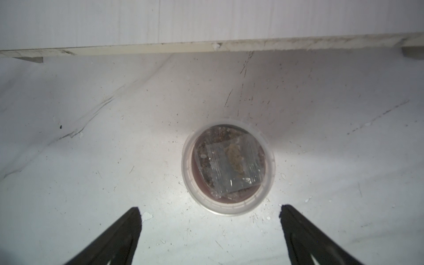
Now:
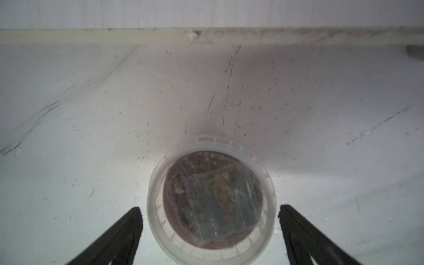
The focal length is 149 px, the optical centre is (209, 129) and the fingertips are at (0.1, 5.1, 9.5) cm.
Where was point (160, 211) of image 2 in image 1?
[190, 170]
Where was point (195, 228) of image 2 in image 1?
[214, 184]
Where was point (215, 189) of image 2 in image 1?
[229, 155]
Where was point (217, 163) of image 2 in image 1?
[231, 135]
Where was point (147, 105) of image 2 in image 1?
[178, 100]
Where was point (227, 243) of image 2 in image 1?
[237, 197]
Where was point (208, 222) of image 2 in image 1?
[224, 180]
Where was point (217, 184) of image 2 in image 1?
[231, 151]
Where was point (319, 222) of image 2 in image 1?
[323, 204]
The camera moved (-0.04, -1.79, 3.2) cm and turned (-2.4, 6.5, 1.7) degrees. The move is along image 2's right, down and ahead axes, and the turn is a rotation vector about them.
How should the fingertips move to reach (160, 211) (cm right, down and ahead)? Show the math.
Match in image 1: (190, 170)
Lens distortion: small
Without the rotation = (190, 170) rotated by (2.4, -6.5, -1.7) degrees = (174, 165)
Parallax in y = 165 - 211 = -46 px
Pixels from centre = 165 - 129 = 36 px
Depth = (focal length × move down - pixels from centre × move ahead) / parallax = (149 × (-1.79) - 36 × 3.2) / (-46) = (-266.71 - 115.2) / (-46) = -381.91 / (-46) = 8.3 cm
Right of the camera ≈ -2.7 cm
Down from the camera ≈ 4.3 cm
From the fingertips = (right, down, depth) - fingertips = (-2.7, 4.3, 8.3) - (0.1, 5.1, 9.5) = (-2.8, -0.8, -1.2) cm
Is that point where the fingertips would close? maybe
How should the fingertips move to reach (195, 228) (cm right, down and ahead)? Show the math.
Match in image 1: (214, 184)
Lens distortion: small
Without the rotation = (214, 184) rotated by (2.4, -6.5, -1.7) degrees = (199, 177)
Parallax in y = 177 - 228 = -51 px
Pixels from centre = 177 - 129 = 48 px
Depth = (focal length × move down - pixels from centre × move ahead) / parallax = (149 × (-1.79) - 48 × 3.2) / (-51) = (-266.71 - 153.6) / (-51) = -420.31 / (-51) = 8.2 cm
Right of the camera ≈ -0.8 cm
Down from the camera ≈ 5.1 cm
From the fingertips = (right, down, depth) - fingertips = (-0.8, 5.1, 8.2) - (0.1, 5.1, 9.5) = (-0.9, 0.0, -1.3) cm
Is that point where the fingertips would close? yes
